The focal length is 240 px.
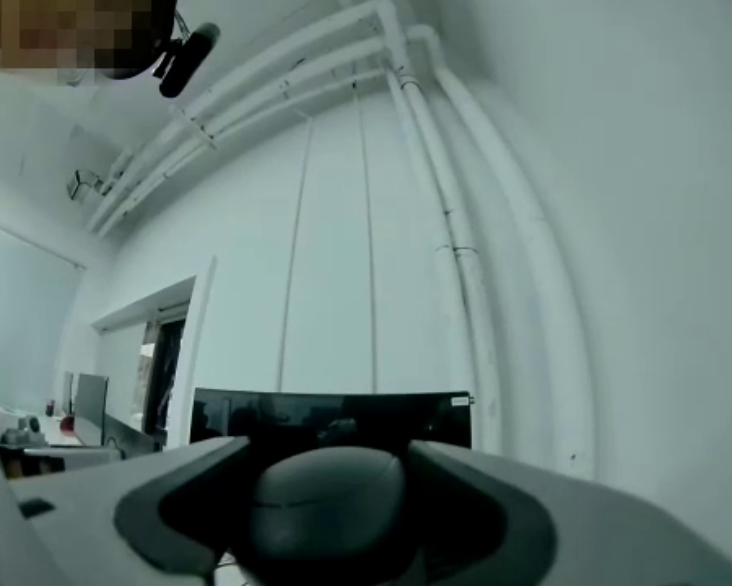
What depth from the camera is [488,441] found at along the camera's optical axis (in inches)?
15.93

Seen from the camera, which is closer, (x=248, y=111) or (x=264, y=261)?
(x=264, y=261)

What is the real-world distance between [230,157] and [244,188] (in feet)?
2.102

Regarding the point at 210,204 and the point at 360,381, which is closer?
the point at 360,381

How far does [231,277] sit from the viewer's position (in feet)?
3.149

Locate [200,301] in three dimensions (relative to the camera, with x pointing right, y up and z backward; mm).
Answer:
(-725, -25, -948)

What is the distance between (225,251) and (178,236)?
0.667 m

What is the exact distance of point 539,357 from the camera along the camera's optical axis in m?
0.480

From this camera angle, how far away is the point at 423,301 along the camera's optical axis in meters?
0.645

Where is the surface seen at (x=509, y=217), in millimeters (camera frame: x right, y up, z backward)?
(401, 216, -644)

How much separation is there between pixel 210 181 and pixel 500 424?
2048 mm

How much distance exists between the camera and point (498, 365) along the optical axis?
1.628 ft

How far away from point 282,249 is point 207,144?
3.889 feet

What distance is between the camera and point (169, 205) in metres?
1.702

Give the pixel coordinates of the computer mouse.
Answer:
[321, 516]

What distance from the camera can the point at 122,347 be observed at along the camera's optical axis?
4.791ft

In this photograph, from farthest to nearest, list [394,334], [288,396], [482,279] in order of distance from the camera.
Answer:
[394,334] → [482,279] → [288,396]

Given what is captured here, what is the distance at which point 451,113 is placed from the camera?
0.924m
